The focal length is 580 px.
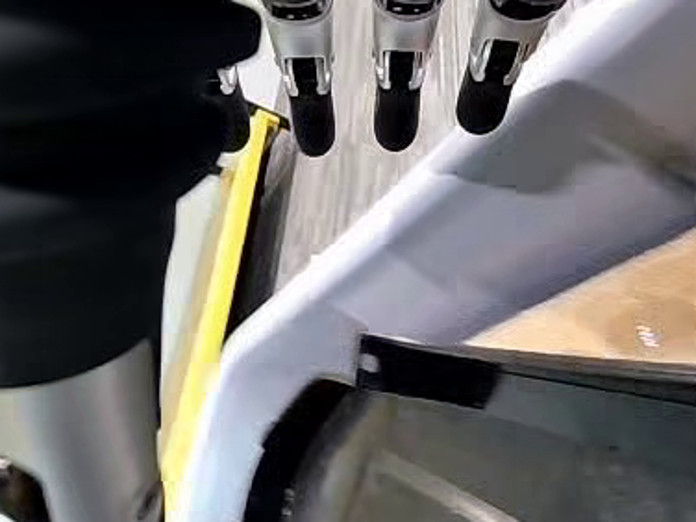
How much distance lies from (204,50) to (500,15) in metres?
0.08

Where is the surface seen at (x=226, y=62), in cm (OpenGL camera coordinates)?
(-1.3, 2.2, -6.5)

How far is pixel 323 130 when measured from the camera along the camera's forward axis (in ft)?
0.57

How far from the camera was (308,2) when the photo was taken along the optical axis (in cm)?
12.6

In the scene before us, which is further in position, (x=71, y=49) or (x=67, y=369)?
(x=67, y=369)

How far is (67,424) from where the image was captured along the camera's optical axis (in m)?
0.08

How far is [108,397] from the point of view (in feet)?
0.26

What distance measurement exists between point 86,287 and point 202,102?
2.4 cm

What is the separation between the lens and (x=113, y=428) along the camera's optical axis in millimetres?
84

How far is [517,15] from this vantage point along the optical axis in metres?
0.12

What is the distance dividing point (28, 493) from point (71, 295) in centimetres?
3.7

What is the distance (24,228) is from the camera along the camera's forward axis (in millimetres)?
58

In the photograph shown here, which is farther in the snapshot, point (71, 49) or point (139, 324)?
point (139, 324)

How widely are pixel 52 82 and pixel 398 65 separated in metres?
0.11

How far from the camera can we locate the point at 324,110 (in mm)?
169

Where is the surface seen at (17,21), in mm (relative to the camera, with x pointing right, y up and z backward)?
(-27, 20, -49)

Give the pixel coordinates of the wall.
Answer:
[546,215]
